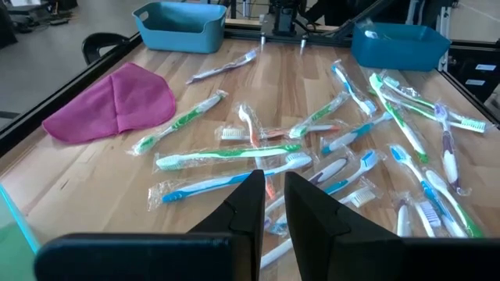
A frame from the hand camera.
Operator: Gripper's leading side when heading for the blue-and-white toothbrush at [346, 140], camera view: right or left?
Robot: right
Operator: Suppose a fan blew on the blue-and-white toothbrush at [346, 140] from the side that faces the centre of the picture. Which way would it get pushed, left or right?
Robot: right
Operator: If the cloth at [127, 102] slid sideways at a constant speed, which way, left or right, would get it out of the photo sooner?
Robot: left
